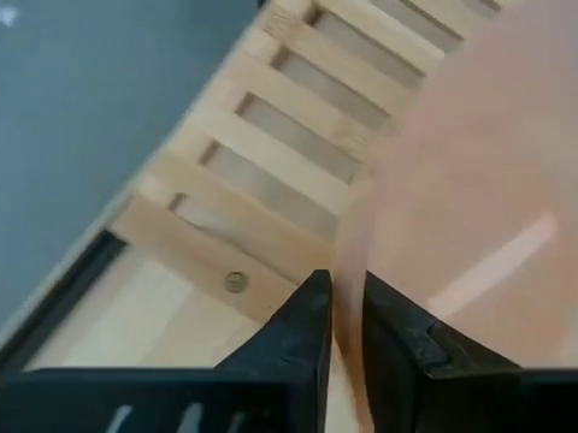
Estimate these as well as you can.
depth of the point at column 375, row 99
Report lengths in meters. 0.171 m.
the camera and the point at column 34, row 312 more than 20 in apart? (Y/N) N.
